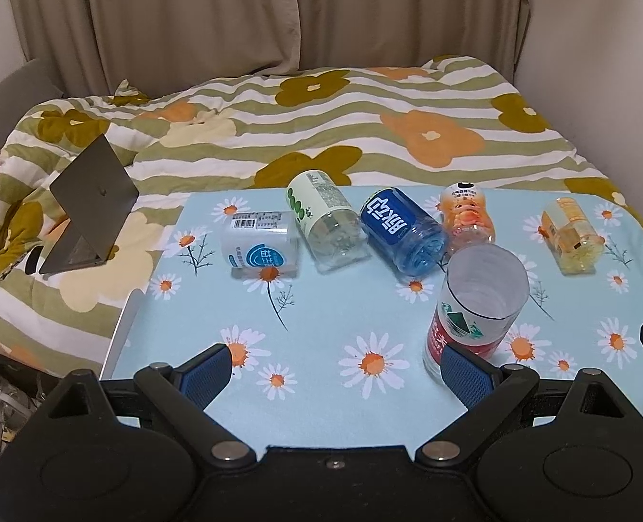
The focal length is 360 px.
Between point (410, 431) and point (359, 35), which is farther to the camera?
point (359, 35)

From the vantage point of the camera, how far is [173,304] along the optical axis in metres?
0.372

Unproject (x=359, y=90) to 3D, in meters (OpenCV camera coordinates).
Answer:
(0.115, -0.532, 1.018)

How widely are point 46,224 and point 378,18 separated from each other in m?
1.380

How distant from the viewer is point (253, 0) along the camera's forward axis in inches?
41.81

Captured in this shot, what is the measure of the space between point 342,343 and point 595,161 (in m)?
1.063

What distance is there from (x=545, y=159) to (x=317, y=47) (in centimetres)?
99.9

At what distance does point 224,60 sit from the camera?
1246mm

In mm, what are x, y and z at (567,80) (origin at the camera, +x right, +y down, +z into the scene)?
(825, -623, 883)

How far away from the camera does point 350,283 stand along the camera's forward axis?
1.238ft

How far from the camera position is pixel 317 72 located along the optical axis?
120.1 centimetres

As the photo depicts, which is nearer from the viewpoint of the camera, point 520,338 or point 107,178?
point 520,338

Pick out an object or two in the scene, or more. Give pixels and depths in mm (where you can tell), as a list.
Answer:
- red label (483, 349)
- laptop (90, 203): 667 mm
- daisy-print tablecloth (324, 318): 351 mm
- flowered quilt (391, 127): 881 mm

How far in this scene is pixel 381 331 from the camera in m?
0.337

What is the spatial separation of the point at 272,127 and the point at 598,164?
1018 mm

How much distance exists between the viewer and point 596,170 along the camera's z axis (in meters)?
0.661

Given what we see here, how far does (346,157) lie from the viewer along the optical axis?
800mm

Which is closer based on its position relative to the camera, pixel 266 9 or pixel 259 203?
pixel 259 203
